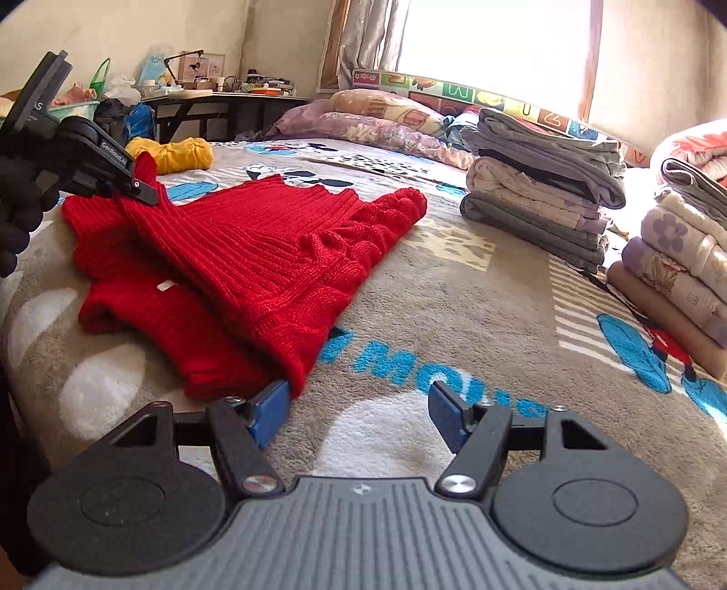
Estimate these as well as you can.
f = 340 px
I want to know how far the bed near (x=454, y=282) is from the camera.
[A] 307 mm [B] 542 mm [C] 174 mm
A
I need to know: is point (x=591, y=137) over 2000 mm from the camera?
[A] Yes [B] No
B
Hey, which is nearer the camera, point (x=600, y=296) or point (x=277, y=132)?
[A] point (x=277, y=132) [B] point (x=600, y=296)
B
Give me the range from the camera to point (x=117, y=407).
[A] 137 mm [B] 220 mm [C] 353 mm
A
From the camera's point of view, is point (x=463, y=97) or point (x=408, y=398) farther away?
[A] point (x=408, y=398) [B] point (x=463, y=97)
B
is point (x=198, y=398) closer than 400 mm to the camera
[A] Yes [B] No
A
